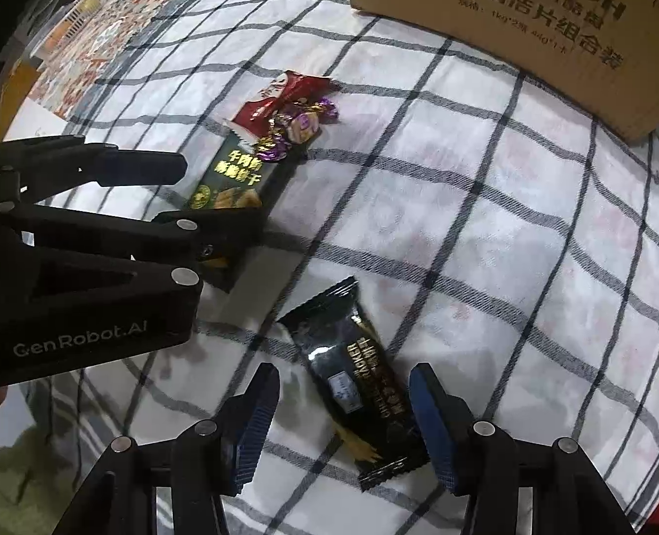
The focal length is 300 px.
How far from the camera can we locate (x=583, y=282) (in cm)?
12.0

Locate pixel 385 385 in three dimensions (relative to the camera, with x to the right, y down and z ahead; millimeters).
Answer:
(24, 51, 123)

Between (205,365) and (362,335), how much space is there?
8.8 cm

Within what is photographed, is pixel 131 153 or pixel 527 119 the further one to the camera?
pixel 527 119

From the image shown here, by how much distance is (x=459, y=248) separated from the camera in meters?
0.136

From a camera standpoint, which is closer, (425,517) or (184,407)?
(425,517)

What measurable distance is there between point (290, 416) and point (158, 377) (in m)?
0.087

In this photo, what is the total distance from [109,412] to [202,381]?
10.1 centimetres

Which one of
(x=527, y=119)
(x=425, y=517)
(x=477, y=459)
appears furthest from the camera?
(x=527, y=119)

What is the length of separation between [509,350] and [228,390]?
14.4 cm

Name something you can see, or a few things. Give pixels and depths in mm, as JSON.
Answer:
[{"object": "cloth", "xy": [538, 244], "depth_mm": 128}, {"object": "green packet", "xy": [237, 180], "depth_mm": 150}, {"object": "black snack bar", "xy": [355, 382], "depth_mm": 125}]

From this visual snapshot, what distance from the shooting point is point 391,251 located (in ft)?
0.466

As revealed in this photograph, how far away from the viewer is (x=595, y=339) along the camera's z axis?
0.113 metres

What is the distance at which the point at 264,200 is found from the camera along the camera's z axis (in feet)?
0.497

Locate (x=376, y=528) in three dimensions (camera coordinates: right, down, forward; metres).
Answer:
(0.023, 0.141, 0.118)

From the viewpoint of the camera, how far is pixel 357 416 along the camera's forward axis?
122mm

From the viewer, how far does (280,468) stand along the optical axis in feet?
0.437

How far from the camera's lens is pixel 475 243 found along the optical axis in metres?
0.135
